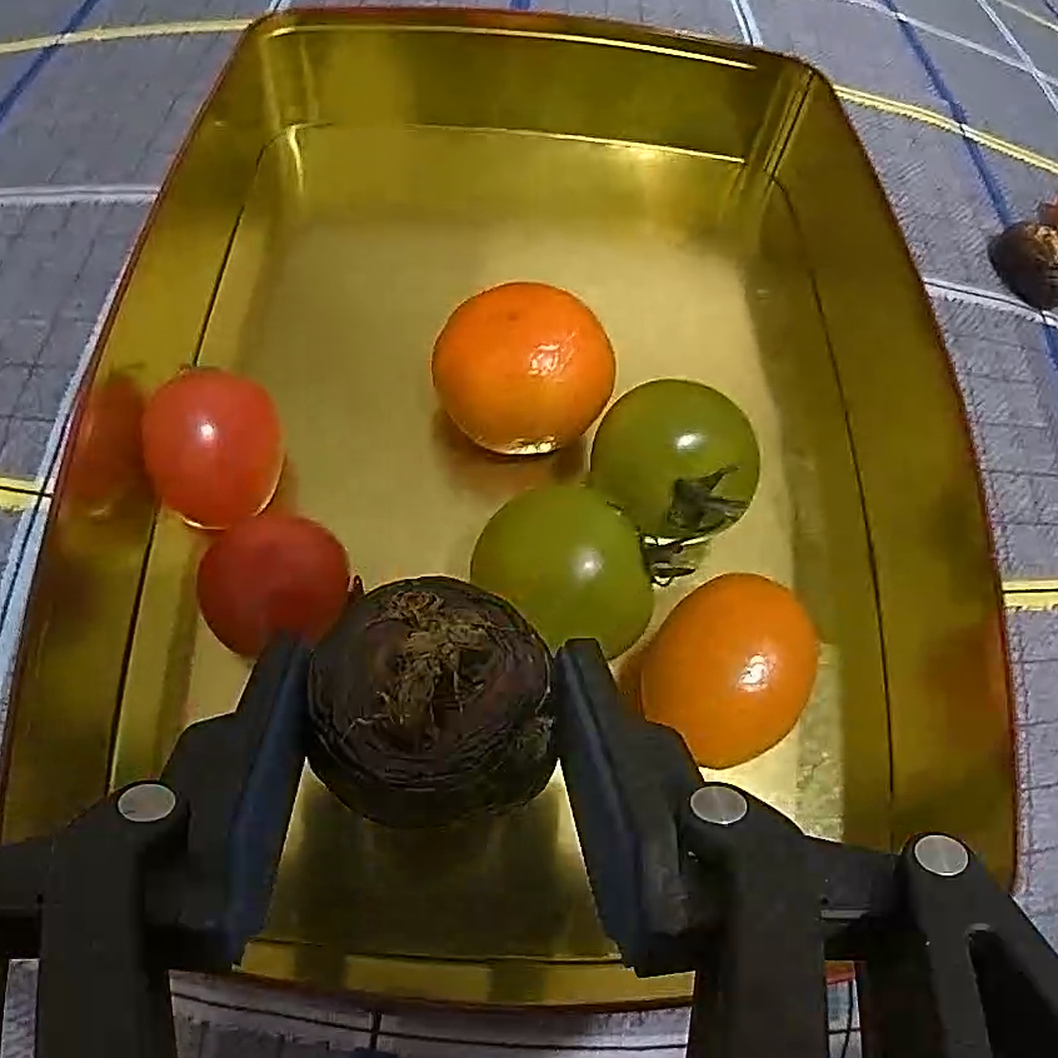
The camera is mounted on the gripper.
If someone pokes the right side of the orange tomato at column 729, row 669 from the camera's perspective, does it slide closer or farther with respect to the mandarin at column 523, row 365?
closer
Compared with the right side of the image, does the left side show more or less of the orange tomato at column 729, row 669?
less
